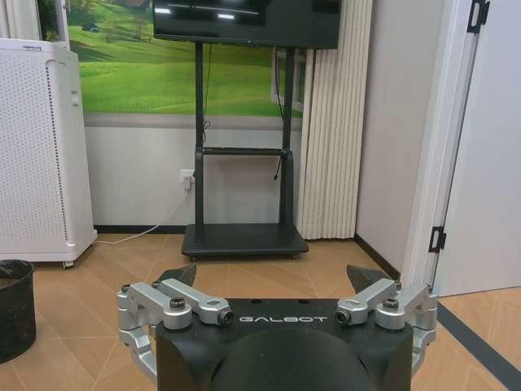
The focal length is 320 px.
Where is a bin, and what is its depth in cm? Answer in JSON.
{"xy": [15, 308], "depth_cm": 100.4}
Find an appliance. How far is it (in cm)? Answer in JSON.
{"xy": [43, 150], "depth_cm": 140.8}
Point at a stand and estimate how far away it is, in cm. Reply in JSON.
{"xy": [243, 238], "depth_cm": 186.3}
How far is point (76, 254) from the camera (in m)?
1.578
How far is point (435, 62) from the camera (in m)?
1.282
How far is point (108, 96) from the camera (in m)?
1.863
